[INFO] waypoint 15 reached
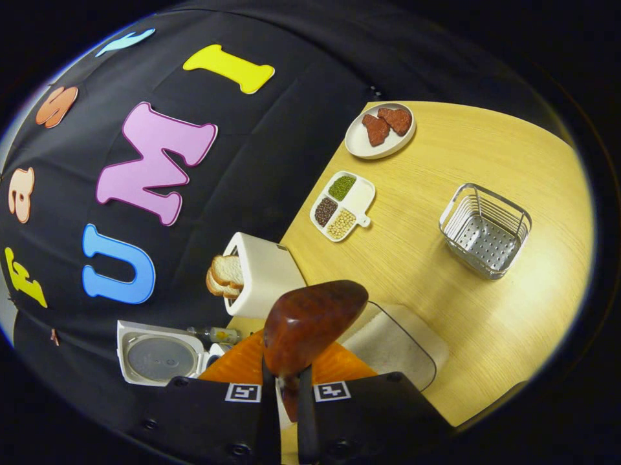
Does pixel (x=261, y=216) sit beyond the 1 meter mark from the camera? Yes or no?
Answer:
No
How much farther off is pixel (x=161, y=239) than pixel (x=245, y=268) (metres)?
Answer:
0.125 meters
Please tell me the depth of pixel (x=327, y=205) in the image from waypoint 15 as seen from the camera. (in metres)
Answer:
0.507 meters
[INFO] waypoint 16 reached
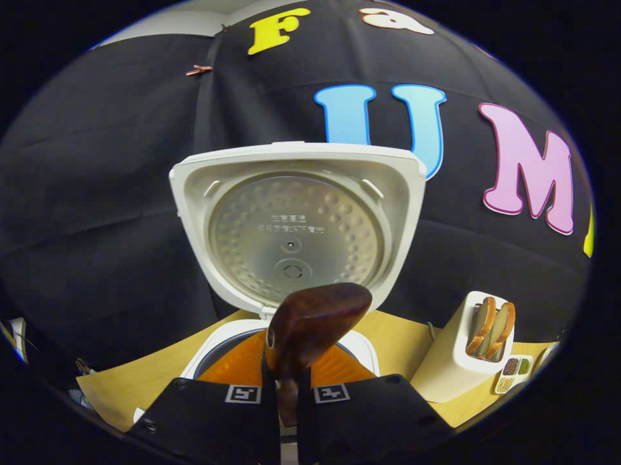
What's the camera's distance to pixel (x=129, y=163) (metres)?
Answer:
0.532 meters
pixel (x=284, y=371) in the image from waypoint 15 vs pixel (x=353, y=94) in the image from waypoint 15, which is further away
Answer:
Pixel (x=353, y=94) in the image from waypoint 15
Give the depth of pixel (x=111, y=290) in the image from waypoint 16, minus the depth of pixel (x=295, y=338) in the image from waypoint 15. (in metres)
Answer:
0.413 meters
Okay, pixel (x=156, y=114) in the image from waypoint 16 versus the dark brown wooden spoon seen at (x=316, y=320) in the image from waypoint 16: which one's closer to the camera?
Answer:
The dark brown wooden spoon seen at (x=316, y=320) in the image from waypoint 16
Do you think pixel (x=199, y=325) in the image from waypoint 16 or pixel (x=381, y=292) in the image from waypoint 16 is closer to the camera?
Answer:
Pixel (x=381, y=292) in the image from waypoint 16
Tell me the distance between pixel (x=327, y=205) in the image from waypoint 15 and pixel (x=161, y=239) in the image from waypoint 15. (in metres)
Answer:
0.500 meters
